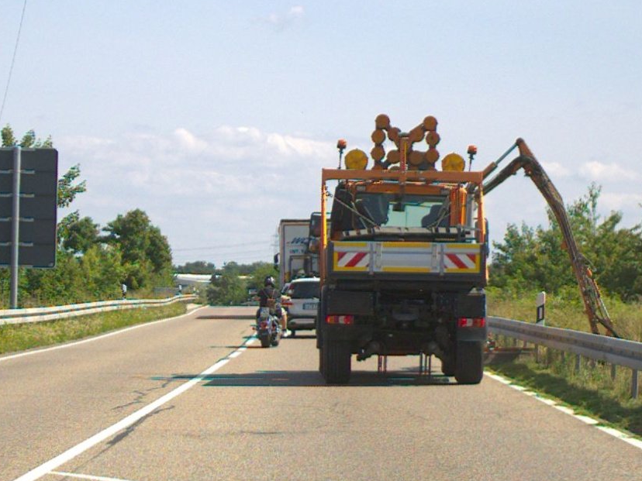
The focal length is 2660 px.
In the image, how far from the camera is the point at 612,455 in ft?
72.6

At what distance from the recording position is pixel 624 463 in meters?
21.3

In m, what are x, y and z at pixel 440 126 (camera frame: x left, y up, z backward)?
(-1.72, 1.63, -38.35)

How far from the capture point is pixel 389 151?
128 feet

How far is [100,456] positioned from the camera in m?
21.6

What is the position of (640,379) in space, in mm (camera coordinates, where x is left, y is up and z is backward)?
(-3904, -1697, -32641)

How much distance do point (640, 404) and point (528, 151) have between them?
13.3 meters

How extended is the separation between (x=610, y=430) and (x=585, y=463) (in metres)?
4.57

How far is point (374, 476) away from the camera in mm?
19748

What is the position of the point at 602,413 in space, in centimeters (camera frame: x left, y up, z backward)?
(-299, -183, -2843)

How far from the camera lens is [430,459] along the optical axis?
21.5 metres

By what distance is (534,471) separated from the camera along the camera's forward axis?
20598mm

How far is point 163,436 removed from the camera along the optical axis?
24214mm

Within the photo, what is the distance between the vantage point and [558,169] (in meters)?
42.2
